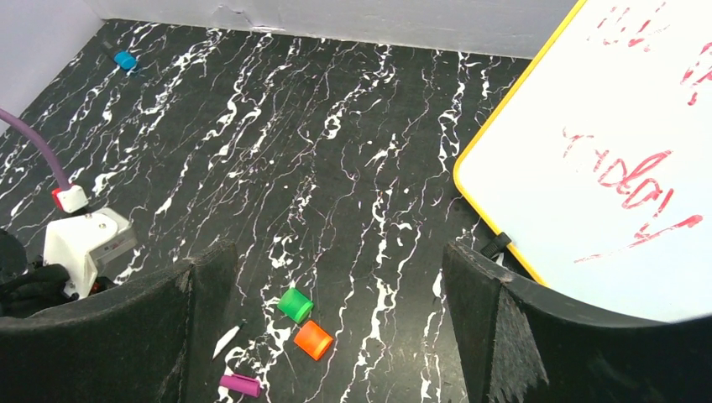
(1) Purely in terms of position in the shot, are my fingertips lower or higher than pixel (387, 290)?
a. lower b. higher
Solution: b.
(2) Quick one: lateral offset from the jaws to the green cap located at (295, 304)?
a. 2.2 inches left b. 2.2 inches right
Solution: a.
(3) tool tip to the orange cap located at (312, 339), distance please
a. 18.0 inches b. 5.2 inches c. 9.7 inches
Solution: c.
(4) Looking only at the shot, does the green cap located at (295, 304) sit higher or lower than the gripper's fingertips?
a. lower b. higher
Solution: a.
